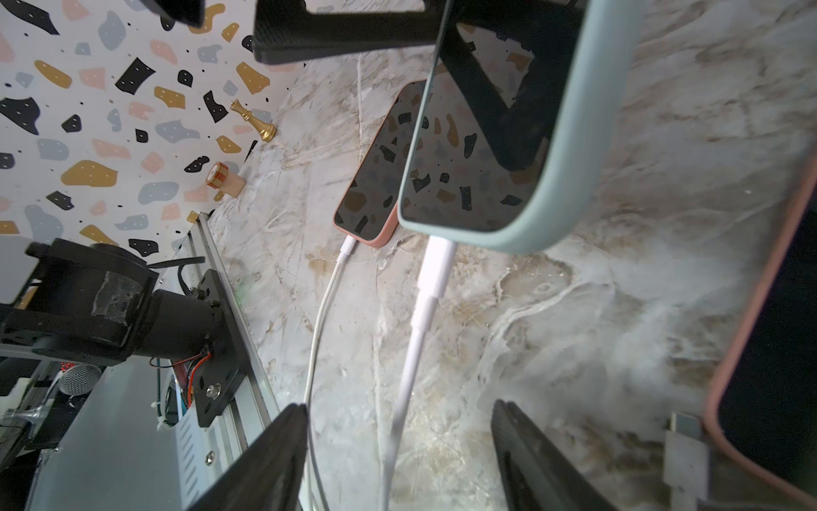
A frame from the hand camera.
Q1. How far is the phone at (367, 213) displaced vertically from the end effector's aim, in the end effector frame? Answer in centimetres.
A1. up by 0.9cm

Q2. How far must the arm move sideways so the gripper is aligned with the phone at (367, 213)? Answer in centimetres.
A2. left by 3.1cm

Q3. how far ahead along the gripper direction is the phone at (367, 213)
Answer in centimetres.
A3. about 16.3cm

